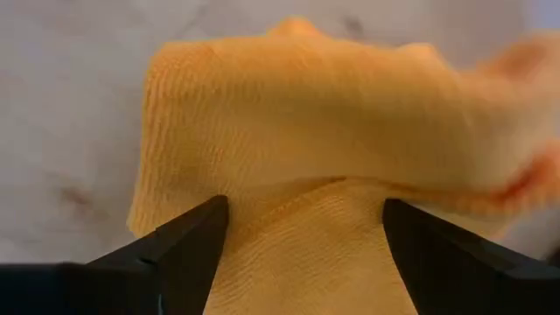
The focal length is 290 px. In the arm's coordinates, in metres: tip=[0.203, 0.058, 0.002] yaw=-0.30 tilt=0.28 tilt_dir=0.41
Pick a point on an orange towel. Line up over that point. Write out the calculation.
Orange towel: pixel (306, 218)
Where the gripper would land: (308, 205)
Gap right in the picture ~ 0.000 m
Gap up in the picture ~ -0.005 m
Picture right, in the arm's axes = (cos(yaw), sin(yaw)) = (cos(-0.30), sin(-0.30)) = (0.955, -0.296)
Picture up, in the arm's axes = (-sin(yaw), cos(yaw)) = (0.296, 0.955)
Move = gap right * picture right + gap up * picture up = 0.000 * (0.955, -0.296) + (-0.005) * (0.296, 0.955) = (-0.001, -0.005) m
Goal = tip + move = (0.203, 0.058) + (-0.001, -0.005) = (0.202, 0.053) m
Length of the move = sqrt((-0.001)**2 + (-0.005)**2) = 0.005 m
Lined up before moving (within 0.02 m)? 0.005 < 0.02, so yes
